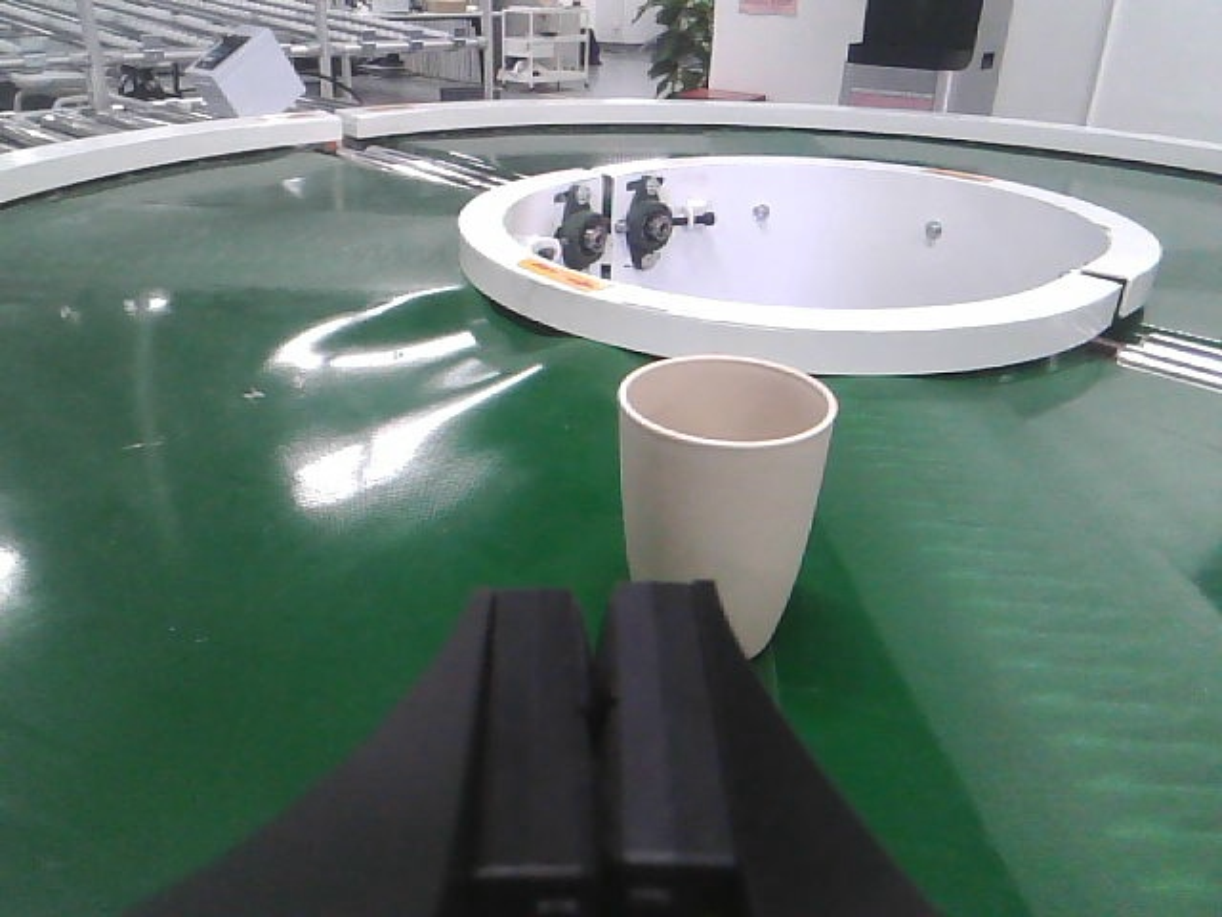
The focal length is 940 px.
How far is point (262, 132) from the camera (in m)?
1.258
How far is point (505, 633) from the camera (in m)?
0.108
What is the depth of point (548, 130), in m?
1.502
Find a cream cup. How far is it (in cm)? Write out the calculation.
Location: (728, 493)
Endpoints: (622, 478), (812, 520)
Apparent size = sqrt((812 - 622)**2 + (520 - 478)**2) = 195 px
Real size ~ 7.0 cm
Distance from the camera = focal length * real size / apparent size = 940 * 7.0 / 195 = 33.7 cm
